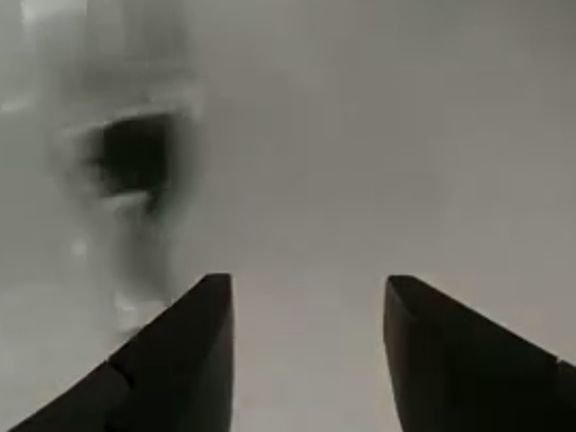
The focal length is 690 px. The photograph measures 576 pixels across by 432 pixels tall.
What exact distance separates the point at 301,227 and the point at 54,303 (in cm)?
6.7

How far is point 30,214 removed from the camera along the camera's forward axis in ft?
0.550

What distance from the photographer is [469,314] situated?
92 millimetres

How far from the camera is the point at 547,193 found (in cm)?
19.6

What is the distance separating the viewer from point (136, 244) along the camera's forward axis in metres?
0.173

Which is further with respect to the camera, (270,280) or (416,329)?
(270,280)

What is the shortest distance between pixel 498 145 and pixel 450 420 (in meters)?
0.122

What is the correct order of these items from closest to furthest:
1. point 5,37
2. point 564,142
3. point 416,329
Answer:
point 416,329 → point 5,37 → point 564,142

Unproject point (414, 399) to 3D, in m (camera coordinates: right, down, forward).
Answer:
(0.017, 0.024, 0.094)

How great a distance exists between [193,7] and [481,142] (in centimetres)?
8.5

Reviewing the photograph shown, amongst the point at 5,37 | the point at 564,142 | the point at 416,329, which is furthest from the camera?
the point at 564,142

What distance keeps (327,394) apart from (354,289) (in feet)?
0.102

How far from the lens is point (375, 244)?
0.188m

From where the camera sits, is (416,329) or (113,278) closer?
(416,329)

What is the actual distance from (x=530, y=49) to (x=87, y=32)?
11.6 centimetres

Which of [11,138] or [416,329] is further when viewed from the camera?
[11,138]

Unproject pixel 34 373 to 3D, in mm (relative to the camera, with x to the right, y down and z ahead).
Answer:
(-65, 40, 174)

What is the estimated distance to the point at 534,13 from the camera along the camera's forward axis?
7.28 inches

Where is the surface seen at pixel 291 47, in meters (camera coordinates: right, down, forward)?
(0.000, -0.043, 0.173)

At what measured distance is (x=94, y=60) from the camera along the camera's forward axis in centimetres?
16.4

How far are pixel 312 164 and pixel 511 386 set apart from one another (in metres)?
0.115

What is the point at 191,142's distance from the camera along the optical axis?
0.172m

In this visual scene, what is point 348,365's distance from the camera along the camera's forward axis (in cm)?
19.3
